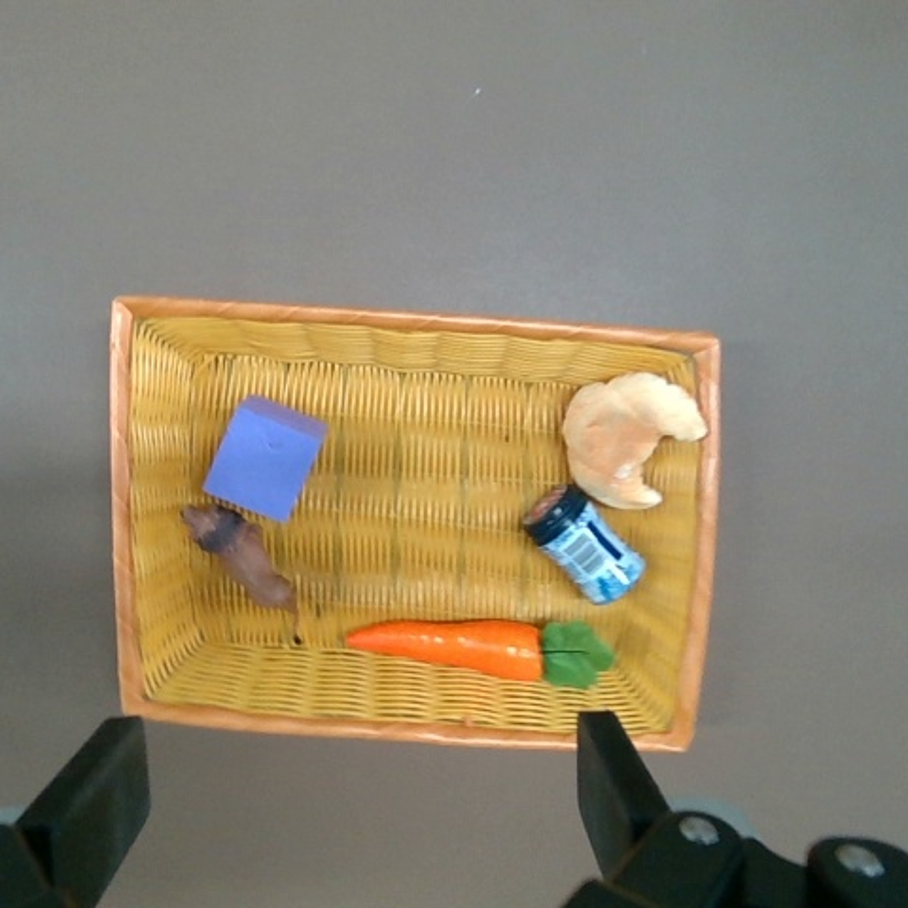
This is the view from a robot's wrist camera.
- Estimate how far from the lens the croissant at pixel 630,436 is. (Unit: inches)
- Around 19.0 in
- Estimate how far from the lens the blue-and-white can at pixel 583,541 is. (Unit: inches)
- Around 19.7 in
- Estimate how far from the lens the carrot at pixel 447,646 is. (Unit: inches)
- Around 21.0 in
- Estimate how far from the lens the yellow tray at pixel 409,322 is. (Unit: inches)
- Around 18.3 in
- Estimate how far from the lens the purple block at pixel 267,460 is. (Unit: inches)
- Around 18.8 in
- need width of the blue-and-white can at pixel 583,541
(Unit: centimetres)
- Around 4.3 cm
